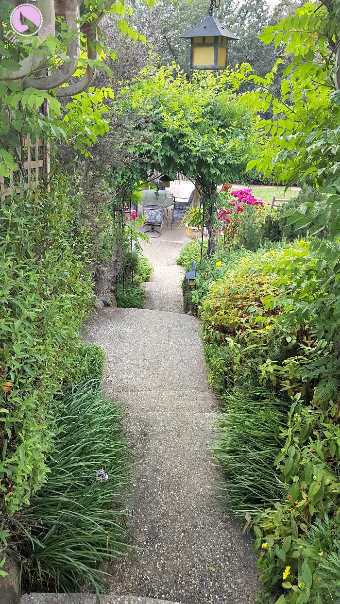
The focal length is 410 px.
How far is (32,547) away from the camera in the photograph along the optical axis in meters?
1.62

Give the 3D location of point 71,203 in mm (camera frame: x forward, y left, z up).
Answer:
(2984, 721, 717)

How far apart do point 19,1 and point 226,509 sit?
225cm

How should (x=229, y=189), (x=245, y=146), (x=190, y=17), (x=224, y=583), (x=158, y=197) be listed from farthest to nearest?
(x=190, y=17) > (x=158, y=197) > (x=229, y=189) > (x=245, y=146) > (x=224, y=583)

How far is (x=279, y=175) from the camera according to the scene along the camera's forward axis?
200 centimetres

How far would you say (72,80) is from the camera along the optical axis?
4211mm

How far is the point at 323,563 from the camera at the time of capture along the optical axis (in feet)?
4.42

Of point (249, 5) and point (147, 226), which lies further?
point (249, 5)

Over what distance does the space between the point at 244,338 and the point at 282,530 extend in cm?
130

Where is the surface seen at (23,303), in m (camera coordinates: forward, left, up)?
(1.51, 0.54, -0.01)

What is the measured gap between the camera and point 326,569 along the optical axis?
1.37 m

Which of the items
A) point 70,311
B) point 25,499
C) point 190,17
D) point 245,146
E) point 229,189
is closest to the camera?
point 25,499

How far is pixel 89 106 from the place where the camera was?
240 cm

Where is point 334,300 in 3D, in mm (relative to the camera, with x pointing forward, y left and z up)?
(1715, -689, 7)

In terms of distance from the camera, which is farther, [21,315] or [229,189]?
[229,189]

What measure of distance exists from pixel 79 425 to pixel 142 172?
13.4ft

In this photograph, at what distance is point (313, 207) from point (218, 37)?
12.1 feet

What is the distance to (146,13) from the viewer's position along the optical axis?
14445 millimetres

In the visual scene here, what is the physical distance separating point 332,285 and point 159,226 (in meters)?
10.8

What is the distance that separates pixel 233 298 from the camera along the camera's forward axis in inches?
130

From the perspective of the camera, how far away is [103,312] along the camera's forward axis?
194 inches

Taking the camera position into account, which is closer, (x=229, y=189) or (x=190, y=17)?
(x=229, y=189)

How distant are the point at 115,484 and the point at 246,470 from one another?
0.66 meters
